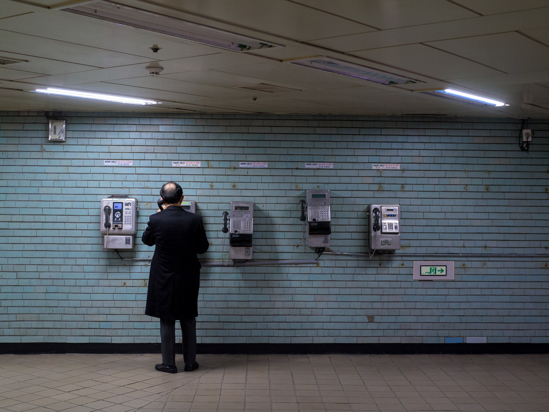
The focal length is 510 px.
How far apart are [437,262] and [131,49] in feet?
16.4

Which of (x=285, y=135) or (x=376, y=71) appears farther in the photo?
(x=285, y=135)

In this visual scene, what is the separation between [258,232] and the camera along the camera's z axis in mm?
6926

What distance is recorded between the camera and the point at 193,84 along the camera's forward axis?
515 cm

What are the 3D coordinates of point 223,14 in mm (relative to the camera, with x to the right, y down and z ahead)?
(-317, -1200, 3168)

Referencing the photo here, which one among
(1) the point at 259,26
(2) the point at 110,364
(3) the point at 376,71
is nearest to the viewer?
(1) the point at 259,26

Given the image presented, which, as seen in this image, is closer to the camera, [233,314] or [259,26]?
[259,26]

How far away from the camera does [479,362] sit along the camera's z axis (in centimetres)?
661

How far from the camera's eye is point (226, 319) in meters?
6.84

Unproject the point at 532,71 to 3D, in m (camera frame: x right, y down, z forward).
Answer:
(2.28, -1.19, 4.46)

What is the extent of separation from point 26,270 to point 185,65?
4.04 m

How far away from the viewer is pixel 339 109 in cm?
659

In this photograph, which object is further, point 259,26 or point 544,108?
point 544,108

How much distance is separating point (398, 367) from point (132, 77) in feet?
15.1

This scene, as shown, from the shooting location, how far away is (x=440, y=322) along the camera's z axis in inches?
275

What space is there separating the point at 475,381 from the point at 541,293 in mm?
2099

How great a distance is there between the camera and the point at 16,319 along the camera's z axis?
22.1ft

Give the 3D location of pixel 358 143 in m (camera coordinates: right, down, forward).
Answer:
(1.17, -0.87, 7.03)

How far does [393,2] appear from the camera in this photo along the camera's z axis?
2.90m

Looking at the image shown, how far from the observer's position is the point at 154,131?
690 centimetres

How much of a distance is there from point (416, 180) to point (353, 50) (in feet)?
11.4

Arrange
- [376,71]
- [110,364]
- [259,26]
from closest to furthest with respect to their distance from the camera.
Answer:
[259,26], [376,71], [110,364]

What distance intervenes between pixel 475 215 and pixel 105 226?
505 centimetres
